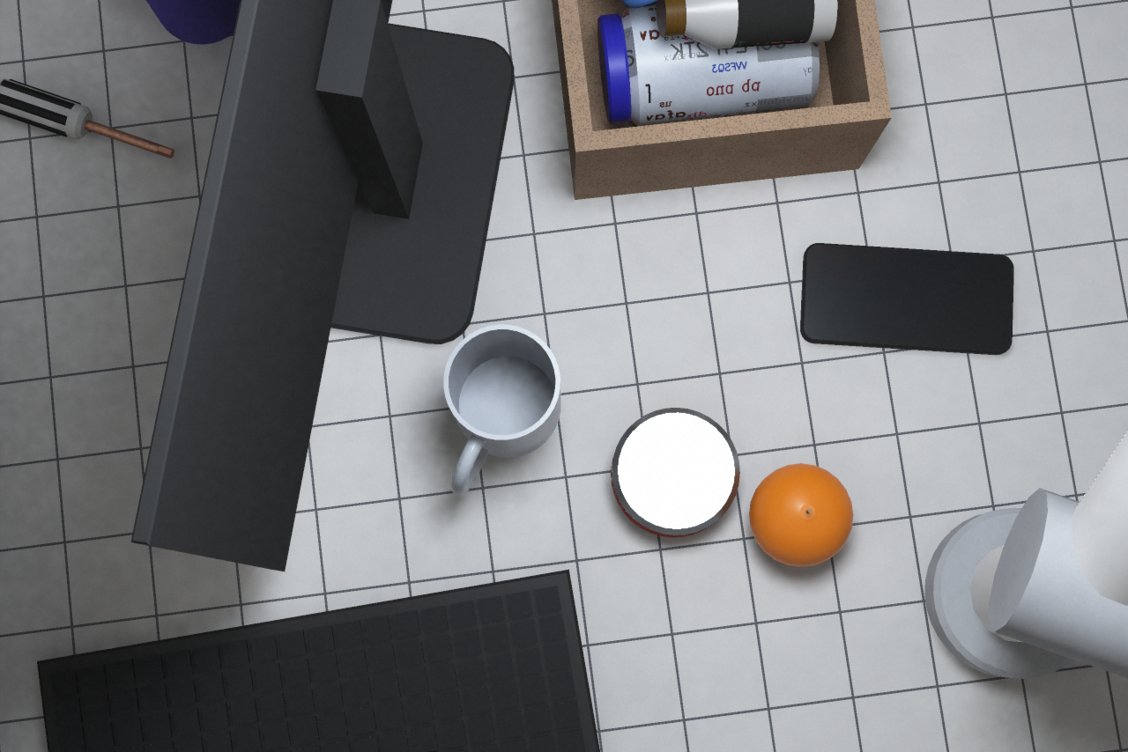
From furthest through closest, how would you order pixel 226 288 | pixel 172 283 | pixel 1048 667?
pixel 172 283
pixel 1048 667
pixel 226 288

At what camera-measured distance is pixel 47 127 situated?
1.164 m

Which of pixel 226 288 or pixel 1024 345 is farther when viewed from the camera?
pixel 1024 345

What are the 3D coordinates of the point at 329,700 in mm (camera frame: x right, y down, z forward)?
(-154, 214, 1106)

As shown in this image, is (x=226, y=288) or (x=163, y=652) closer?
(x=226, y=288)

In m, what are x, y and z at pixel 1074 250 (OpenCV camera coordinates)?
(0.354, -0.087, 1.167)

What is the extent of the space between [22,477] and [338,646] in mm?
248

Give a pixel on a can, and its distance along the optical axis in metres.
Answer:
(675, 472), 1.109 metres

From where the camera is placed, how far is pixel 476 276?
1.155m

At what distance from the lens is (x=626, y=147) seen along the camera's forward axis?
1057 mm

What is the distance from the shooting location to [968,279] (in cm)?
115.6

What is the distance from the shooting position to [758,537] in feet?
3.606

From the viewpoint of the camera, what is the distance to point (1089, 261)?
1166 millimetres

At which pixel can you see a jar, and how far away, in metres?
[695, 74], 1.106 metres

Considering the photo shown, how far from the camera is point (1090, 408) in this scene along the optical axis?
115.1 centimetres

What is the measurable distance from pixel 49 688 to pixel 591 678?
1.176 feet

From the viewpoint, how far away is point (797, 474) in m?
1.091

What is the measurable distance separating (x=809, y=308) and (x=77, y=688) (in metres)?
0.552

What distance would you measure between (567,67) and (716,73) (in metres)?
0.108
